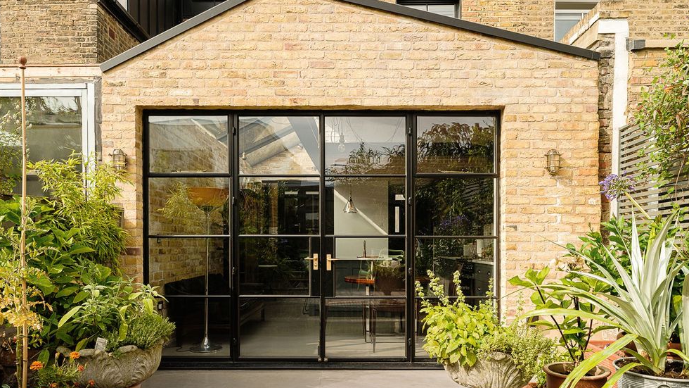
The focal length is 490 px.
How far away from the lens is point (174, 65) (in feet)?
17.7

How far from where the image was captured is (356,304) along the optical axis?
18.3 feet

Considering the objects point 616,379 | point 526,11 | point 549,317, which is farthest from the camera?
point 526,11

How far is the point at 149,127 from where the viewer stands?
569cm

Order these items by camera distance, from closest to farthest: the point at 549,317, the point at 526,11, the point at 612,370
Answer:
the point at 612,370 → the point at 549,317 → the point at 526,11

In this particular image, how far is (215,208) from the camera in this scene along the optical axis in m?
5.69

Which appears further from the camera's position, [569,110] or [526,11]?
[526,11]

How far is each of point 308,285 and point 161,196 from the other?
1.95m

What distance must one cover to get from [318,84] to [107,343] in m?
3.15

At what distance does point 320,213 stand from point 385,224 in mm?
750

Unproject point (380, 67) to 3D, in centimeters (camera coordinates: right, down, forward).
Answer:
(39, -138, 533)

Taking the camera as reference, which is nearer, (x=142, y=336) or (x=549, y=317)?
(x=142, y=336)

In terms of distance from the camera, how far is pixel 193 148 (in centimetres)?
569

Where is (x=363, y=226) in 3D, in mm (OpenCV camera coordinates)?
(224, 365, 5613)

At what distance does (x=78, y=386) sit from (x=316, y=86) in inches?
136

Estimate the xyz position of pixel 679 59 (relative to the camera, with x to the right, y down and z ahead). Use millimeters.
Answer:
(2945, -1180, 4187)

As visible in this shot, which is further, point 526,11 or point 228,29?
point 526,11

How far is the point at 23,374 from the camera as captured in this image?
3.31 m

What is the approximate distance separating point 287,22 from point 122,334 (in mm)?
3446

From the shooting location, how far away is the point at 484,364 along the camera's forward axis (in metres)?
3.50

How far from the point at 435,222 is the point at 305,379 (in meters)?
2.17

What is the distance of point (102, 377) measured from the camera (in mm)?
3809

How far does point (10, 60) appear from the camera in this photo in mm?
8000
